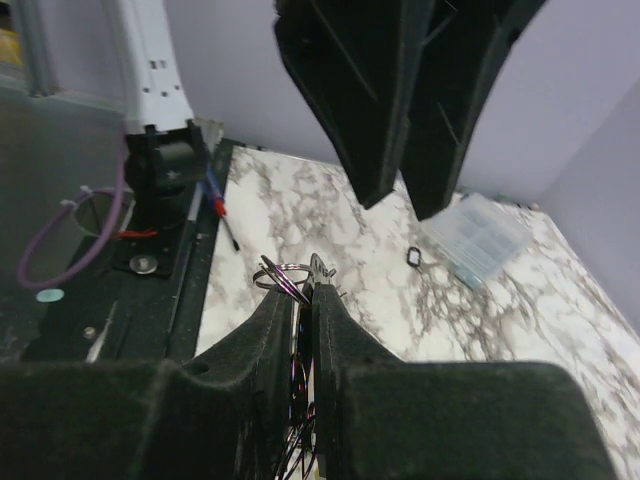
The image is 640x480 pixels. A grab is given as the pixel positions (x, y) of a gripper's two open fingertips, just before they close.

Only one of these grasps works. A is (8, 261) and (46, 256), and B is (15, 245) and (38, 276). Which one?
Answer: A

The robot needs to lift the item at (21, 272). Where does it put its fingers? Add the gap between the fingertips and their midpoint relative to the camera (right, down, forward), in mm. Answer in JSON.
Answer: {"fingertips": [[8, 269], [41, 264]], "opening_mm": 29, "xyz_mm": [-327, 26, 424]}

